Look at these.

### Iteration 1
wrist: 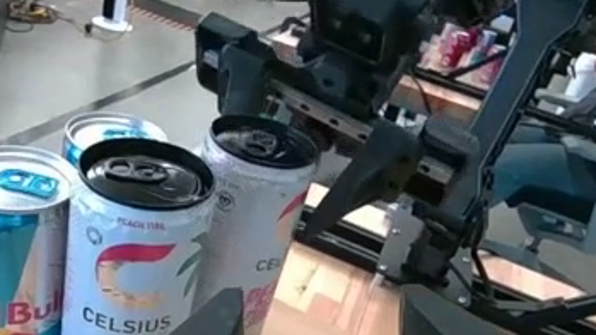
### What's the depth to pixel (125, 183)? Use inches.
8

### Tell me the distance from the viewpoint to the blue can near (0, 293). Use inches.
9

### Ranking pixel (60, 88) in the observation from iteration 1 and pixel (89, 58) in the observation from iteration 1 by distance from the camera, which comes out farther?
pixel (89, 58) in the observation from iteration 1

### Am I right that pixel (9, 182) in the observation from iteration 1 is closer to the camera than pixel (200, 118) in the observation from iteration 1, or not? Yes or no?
Yes.


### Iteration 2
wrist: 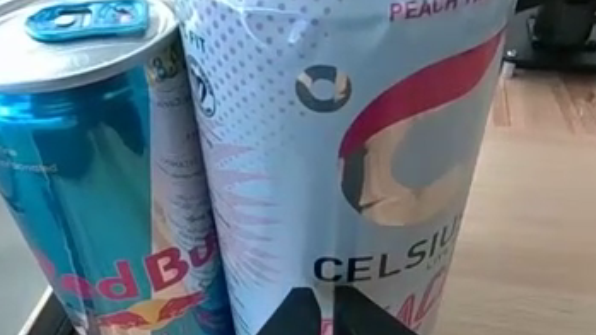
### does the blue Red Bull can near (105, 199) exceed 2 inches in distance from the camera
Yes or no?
Yes.

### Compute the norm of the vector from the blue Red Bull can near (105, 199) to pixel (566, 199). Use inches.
8

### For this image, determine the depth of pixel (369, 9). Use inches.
3


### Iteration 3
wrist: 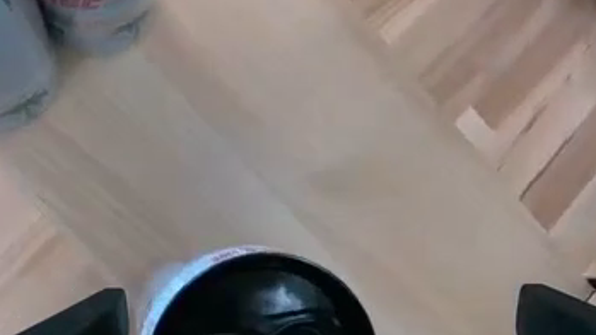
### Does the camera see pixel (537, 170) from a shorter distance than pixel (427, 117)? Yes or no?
No.


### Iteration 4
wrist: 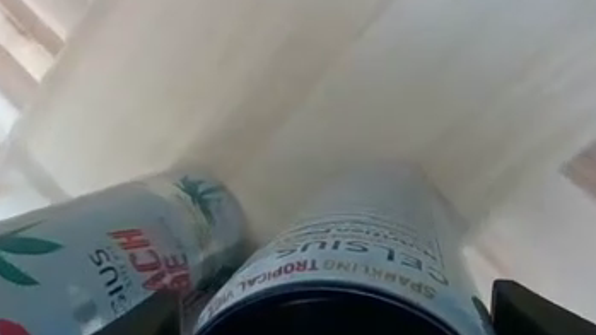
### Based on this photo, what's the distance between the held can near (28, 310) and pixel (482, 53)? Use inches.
7

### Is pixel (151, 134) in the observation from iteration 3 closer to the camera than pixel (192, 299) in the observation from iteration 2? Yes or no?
No.

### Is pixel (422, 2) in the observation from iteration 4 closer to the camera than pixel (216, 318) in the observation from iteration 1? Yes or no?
No.

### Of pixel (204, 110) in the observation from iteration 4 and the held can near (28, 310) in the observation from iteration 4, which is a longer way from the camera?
pixel (204, 110) in the observation from iteration 4

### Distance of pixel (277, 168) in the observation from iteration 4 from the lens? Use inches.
10

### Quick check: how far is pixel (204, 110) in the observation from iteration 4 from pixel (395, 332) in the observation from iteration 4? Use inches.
7

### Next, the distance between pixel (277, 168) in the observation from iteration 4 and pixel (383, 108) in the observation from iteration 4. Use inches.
2

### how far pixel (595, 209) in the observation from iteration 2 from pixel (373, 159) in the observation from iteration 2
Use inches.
8

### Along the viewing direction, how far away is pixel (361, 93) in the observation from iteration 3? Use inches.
12

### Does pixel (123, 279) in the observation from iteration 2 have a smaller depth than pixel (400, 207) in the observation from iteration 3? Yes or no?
Yes.

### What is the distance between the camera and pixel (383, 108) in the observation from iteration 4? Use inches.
9

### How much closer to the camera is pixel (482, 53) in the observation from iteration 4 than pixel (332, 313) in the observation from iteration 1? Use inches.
17

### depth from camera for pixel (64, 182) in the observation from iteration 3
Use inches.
10

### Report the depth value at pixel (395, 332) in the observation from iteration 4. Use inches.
3

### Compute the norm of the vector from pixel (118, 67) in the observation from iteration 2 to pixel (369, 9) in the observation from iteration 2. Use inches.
2

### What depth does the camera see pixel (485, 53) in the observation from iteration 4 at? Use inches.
8

